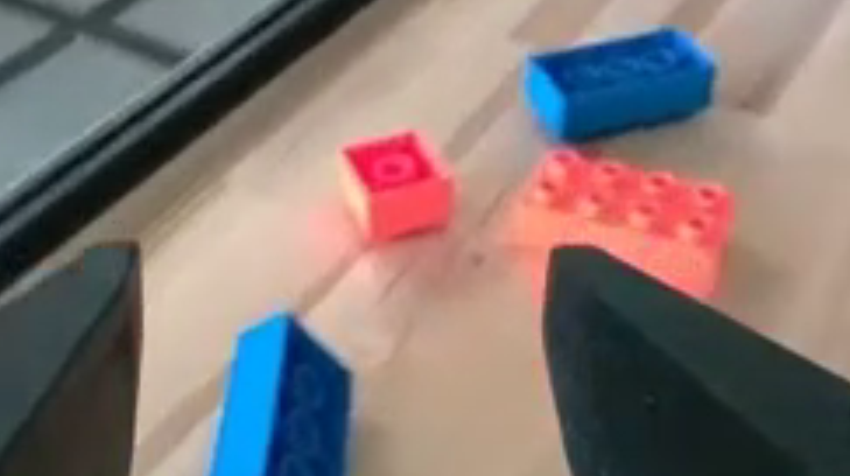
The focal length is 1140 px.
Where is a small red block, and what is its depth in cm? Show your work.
Position in the image: (397, 183)
Endpoints: (387, 133), (410, 235)
Apparent size = sqrt((410 - 387)**2 + (235 - 133)**2) = 105 px
Physical size ~ 3.8 cm
Distance from the camera = focal length * physical size / apparent size = 1140 * 3.8 / 105 = 41.3 cm
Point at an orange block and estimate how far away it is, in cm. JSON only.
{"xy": [624, 204], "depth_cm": 36.9}
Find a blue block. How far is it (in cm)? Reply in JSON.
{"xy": [278, 439], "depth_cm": 29.6}
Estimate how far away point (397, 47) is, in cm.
50.2
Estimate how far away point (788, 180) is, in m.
0.40
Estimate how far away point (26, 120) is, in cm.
205.5
